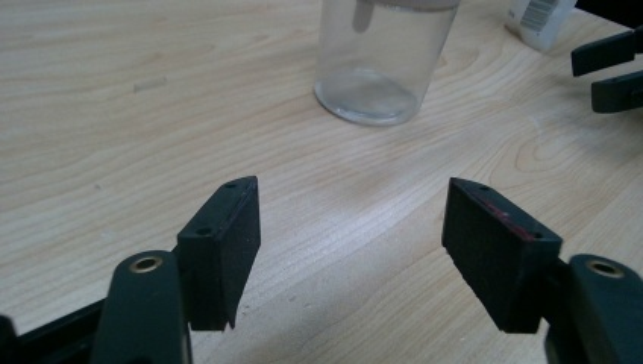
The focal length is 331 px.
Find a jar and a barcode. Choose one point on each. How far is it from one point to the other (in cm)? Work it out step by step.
Jar: at (382, 64), depth ≈ 19.5 cm
Barcode: at (540, 20), depth ≈ 33.1 cm
Difference in the image plane ≈ 20.8 cm
Depth difference = 33.1 − 19.5 = 13.6 cm
Distance = √(difference in the image plane² + depth difference²) = √(20.8² + 13.6²) = 24.9 cm
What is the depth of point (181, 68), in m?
0.240
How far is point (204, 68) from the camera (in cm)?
24.4
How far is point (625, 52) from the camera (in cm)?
26.2
